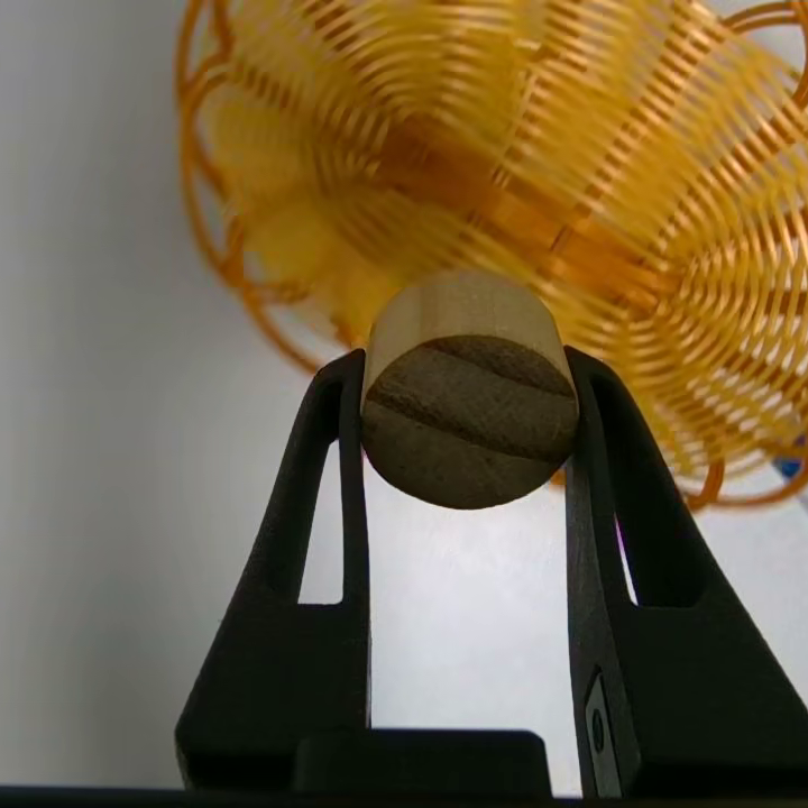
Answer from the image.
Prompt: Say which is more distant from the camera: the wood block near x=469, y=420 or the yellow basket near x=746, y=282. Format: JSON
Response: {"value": "yellow basket"}

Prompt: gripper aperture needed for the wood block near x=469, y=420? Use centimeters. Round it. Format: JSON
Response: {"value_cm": 3}

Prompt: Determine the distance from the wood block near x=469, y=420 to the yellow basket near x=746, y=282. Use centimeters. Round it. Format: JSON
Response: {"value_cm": 12}

